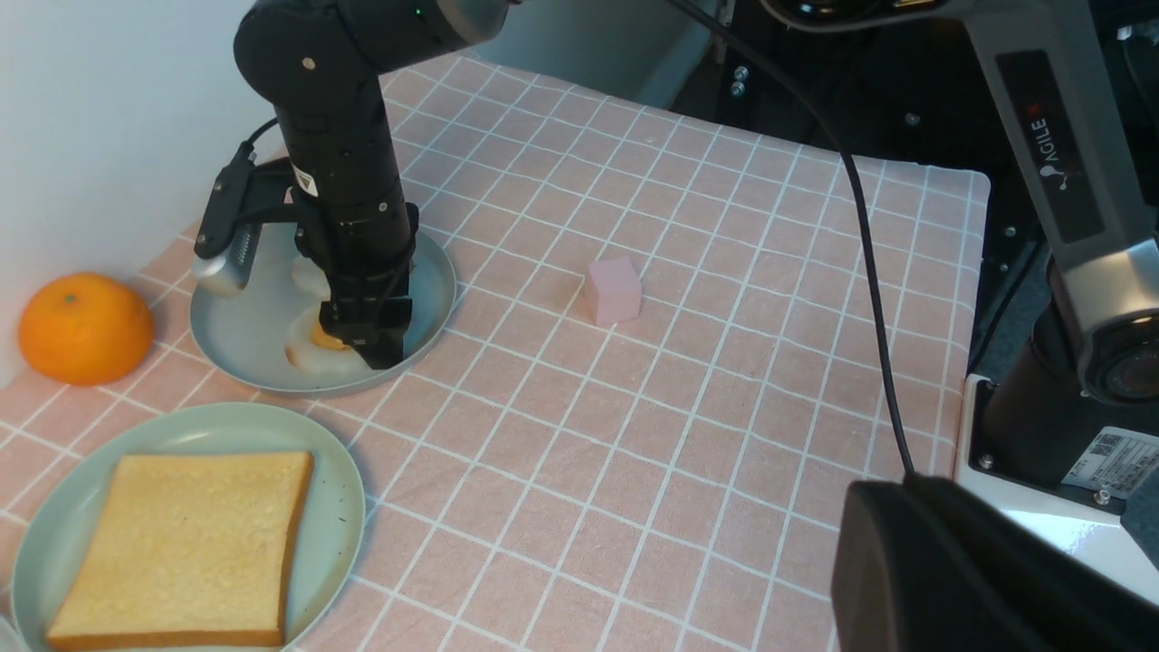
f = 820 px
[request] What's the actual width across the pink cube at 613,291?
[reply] Just about 4.4 cm.
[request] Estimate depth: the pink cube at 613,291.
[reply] The camera is 62.7 cm from the pink cube at 613,291.
